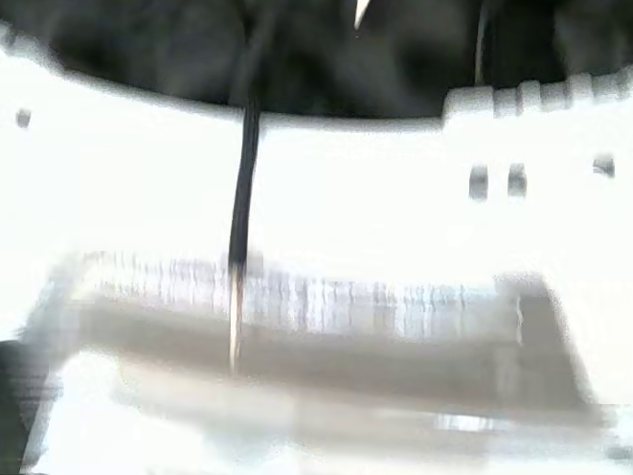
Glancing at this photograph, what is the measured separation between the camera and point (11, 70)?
0.134 m

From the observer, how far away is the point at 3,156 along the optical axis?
0.128 m

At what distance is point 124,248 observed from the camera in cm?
12.6

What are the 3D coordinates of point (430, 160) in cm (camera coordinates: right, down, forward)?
(2.3, -1.6, 12.7)

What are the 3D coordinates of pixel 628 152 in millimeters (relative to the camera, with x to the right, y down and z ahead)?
(57, -16, 119)

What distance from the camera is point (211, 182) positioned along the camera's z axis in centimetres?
13.0

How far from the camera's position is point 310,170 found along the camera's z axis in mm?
130

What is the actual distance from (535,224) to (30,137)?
105 mm

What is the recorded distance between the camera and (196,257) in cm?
12.4

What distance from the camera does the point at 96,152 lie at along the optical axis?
0.131 m

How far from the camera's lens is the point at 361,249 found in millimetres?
123

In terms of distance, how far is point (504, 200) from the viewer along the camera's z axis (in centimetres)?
12.2

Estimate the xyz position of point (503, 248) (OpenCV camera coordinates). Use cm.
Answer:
(3.5, 0.2, 12.1)
